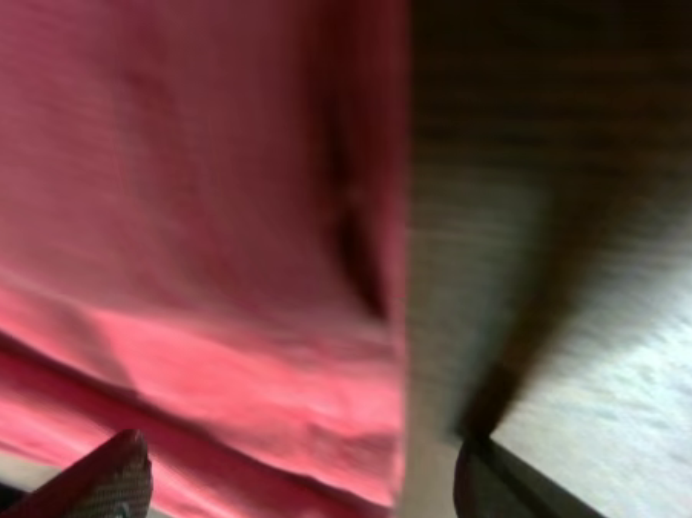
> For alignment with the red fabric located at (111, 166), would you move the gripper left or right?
The red fabric located at (111, 166)? left.
